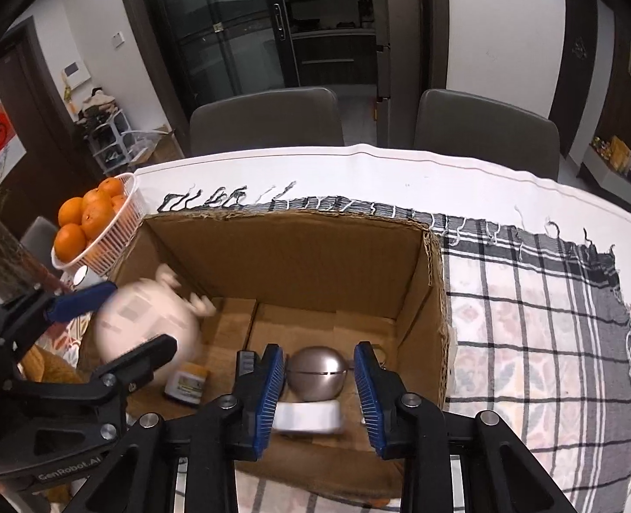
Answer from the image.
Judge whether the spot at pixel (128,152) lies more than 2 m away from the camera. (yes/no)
No
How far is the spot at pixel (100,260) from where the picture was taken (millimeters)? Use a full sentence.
Relative to the camera, the spot at pixel (100,260) sits at a depth of 365 mm.
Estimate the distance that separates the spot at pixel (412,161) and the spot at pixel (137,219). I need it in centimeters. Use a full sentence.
A string stretched from the spot at pixel (412,161) to the spot at pixel (137,219) would measure 53.0 cm.
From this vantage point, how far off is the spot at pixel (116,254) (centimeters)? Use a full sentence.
The spot at pixel (116,254) appears at a camera distance of 39.1 cm.
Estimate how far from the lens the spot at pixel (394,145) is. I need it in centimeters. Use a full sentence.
Looking through the camera, the spot at pixel (394,145) is about 154.5 cm away.
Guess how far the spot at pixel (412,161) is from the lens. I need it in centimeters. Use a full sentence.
The z-distance from the camera to the spot at pixel (412,161) is 44.9 cm.
